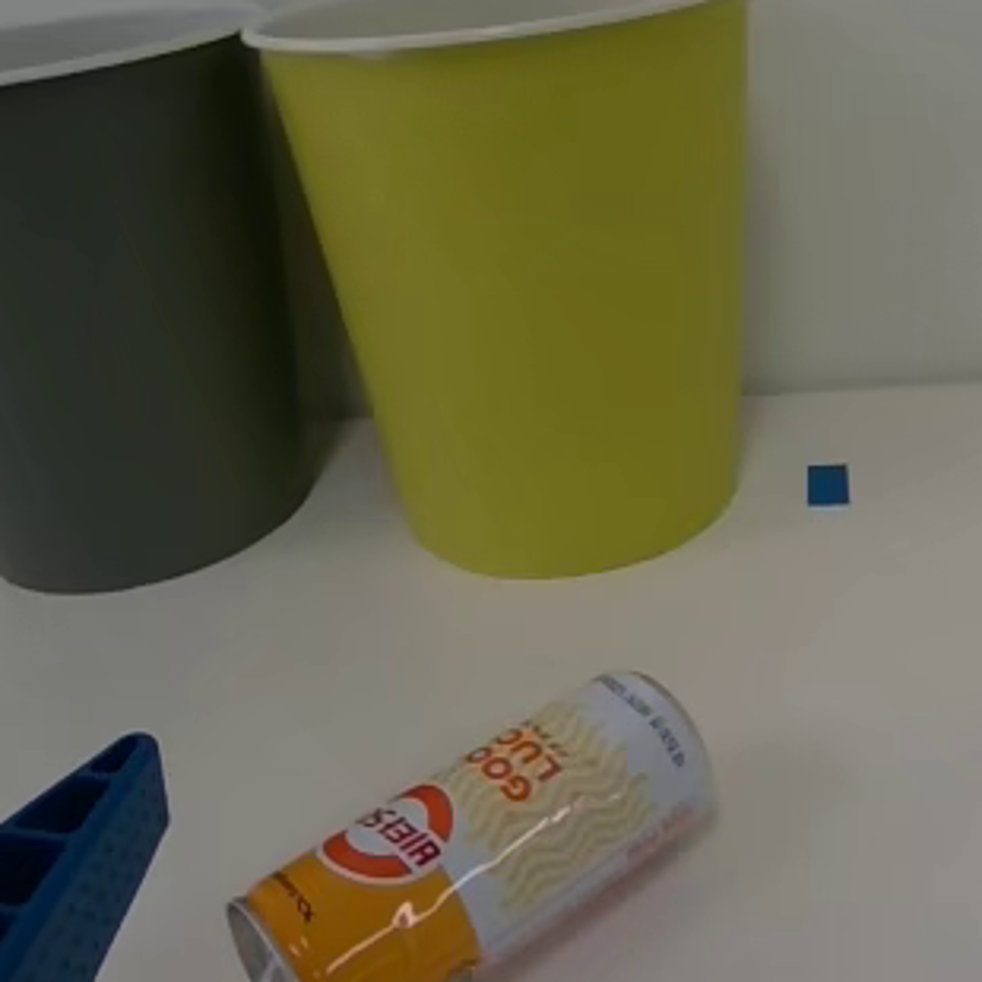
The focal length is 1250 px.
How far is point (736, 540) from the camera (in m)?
0.539
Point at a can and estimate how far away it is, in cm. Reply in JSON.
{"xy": [479, 863], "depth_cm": 32.5}
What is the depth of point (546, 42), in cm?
40.7
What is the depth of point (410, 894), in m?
0.314
